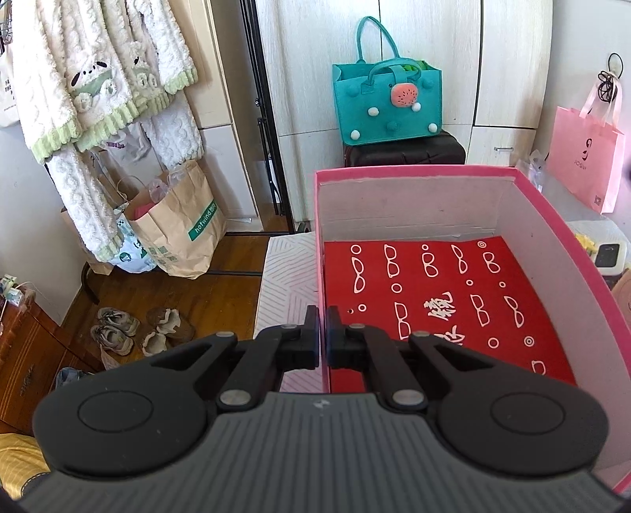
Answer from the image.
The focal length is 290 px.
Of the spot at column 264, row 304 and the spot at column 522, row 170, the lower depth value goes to the spot at column 264, row 304.
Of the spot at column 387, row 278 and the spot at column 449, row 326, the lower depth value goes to the spot at column 449, row 326.
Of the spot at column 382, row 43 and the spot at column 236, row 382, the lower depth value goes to the spot at column 236, row 382.
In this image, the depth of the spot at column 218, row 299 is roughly 43.0 inches.
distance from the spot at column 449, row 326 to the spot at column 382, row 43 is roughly 33.0 inches
